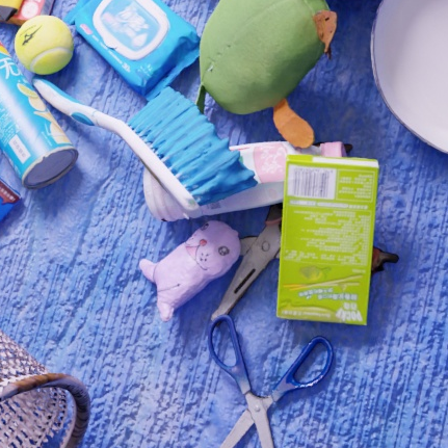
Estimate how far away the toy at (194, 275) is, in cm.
94.6
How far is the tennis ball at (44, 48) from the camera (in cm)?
105.6
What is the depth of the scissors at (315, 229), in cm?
94.9
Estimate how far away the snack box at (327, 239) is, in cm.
89.0
